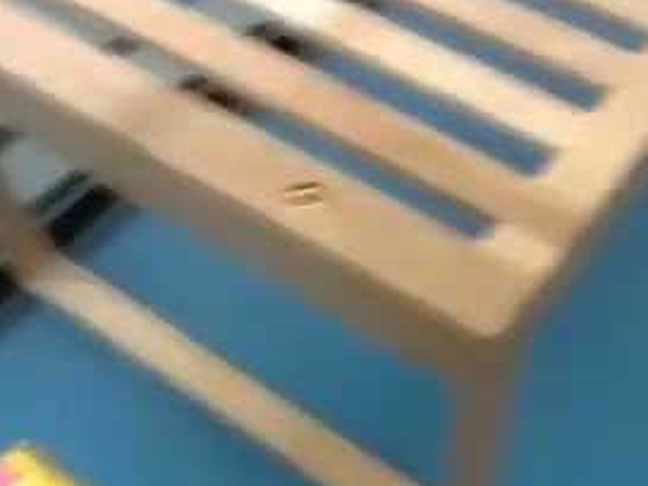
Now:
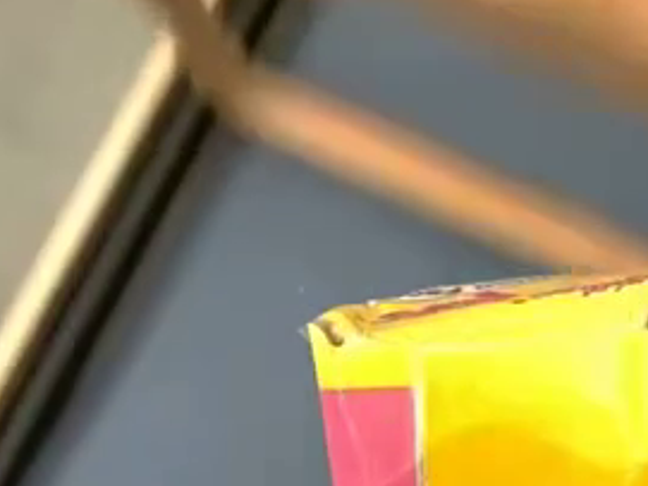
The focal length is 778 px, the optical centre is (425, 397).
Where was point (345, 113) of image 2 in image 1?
[122, 299]
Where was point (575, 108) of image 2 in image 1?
[315, 324]
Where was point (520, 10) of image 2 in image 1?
[100, 142]
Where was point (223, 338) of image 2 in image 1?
out of view
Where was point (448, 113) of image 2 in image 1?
[208, 312]
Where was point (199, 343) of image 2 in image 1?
out of view
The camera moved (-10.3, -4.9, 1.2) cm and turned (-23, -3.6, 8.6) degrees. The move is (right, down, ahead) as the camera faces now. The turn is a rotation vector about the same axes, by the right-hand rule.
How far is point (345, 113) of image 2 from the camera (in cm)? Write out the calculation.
In image 1: (122, 299)
Lens distortion: small
Corrected for the turn = (122, 299) rotated by (23, 3.6, -8.6) degrees = (105, 5)
Parallax in x = 105 - 345 = -240 px
Pixels from centre = 105 - 425 = -320 px
Depth = (focal length · move right - pixels from centre · move ahead) / parallax = (778 · (-10.3) - (-320) · 1.2) / (-240) = (-8013.4 - (-384)) / (-240) = -7629.4 / (-240) = 31.8 cm
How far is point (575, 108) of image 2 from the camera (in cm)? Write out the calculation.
In image 1: (315, 324)
Lens distortion: small
Corrected for the turn = (315, 324) rotated by (23, 3.6, -8.6) degrees = (318, -3)
Parallax in x = 318 - 575 = -257 px
Pixels from centre = 318 - 425 = -107 px
Depth = (focal length · move right - pixels from centre · move ahead) / parallax = (778 · (-10.3) - (-107) · 1.2) / (-257) = (-8013.4 - (-128.4)) / (-257) = -7885 / (-257) = 30.7 cm
